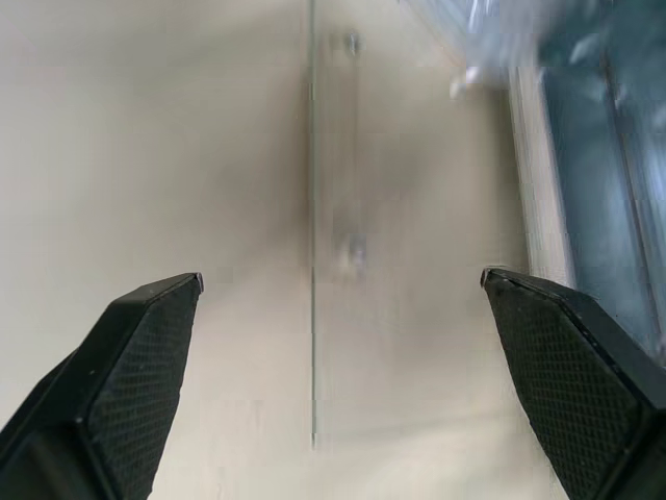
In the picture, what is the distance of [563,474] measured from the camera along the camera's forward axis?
0.233ft

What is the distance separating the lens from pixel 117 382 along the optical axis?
61 millimetres

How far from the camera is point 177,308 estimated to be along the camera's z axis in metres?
0.085

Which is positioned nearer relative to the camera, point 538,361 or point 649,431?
point 649,431

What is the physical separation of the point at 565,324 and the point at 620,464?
0.069ft

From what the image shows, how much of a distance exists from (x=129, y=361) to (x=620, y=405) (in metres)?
0.074

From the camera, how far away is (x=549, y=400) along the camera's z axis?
7.6 centimetres

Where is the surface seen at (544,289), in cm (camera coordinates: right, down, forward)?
(4.0, 0.7, 7.5)

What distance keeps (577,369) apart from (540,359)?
0.011m

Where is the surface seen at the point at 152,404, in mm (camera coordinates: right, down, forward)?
(-31, 27, 72)

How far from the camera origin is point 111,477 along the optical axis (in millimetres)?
61

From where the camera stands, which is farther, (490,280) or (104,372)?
(490,280)

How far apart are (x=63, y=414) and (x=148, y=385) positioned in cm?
1.7

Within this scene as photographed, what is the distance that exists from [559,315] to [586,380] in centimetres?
1.1

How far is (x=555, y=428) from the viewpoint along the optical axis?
0.074 metres

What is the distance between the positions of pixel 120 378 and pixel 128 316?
0.011 metres

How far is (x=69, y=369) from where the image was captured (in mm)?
61

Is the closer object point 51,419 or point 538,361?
point 51,419

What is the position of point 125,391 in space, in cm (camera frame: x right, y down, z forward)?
(-3.1, 2.2, 6.3)

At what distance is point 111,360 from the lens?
0.061 metres

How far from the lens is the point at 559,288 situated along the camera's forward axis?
75 mm
